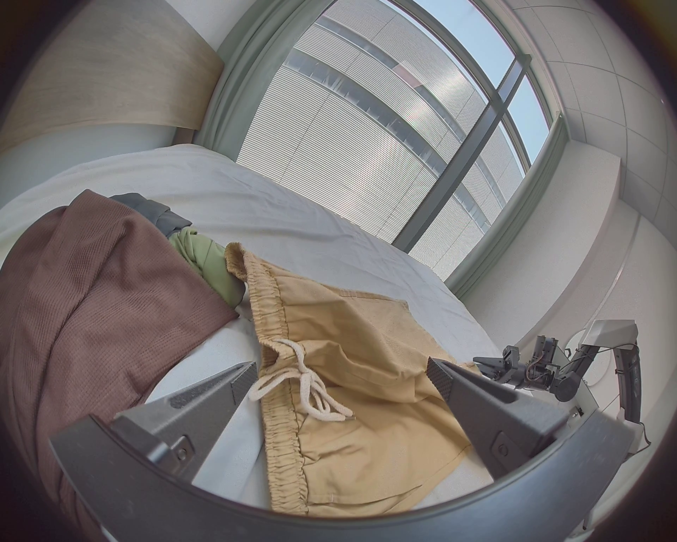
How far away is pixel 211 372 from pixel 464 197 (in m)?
1.826

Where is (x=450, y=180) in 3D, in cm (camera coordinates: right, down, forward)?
(86.3, -70.8, 118.5)

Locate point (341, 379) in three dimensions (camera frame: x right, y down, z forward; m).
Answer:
(0.003, 0.111, 0.171)

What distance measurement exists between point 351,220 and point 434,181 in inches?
29.96

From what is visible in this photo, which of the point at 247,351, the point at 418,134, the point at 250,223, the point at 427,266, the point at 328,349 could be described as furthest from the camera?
the point at 427,266

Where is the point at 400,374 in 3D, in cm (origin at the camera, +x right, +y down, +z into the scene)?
(6.4, 10.8, 17.0)

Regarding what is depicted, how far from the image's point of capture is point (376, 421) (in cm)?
17.9

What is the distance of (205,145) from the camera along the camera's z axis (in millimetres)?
707

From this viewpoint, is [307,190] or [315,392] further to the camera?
[307,190]

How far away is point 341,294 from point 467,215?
167.3cm

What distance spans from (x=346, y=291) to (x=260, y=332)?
25.0 cm

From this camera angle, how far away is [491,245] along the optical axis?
1.489 meters

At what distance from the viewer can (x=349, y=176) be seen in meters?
1.112

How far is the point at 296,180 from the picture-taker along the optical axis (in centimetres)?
104.2

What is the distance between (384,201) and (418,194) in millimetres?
300

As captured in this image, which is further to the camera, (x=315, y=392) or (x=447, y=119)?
(x=447, y=119)

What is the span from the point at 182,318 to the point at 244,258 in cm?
8.4

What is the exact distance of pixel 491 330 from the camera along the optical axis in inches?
58.14

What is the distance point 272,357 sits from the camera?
0.494 ft

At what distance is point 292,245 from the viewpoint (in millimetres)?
423

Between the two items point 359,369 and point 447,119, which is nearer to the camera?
point 359,369

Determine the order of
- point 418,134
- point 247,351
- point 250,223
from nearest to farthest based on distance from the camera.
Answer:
point 247,351 → point 250,223 → point 418,134

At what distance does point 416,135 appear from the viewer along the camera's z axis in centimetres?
104.4
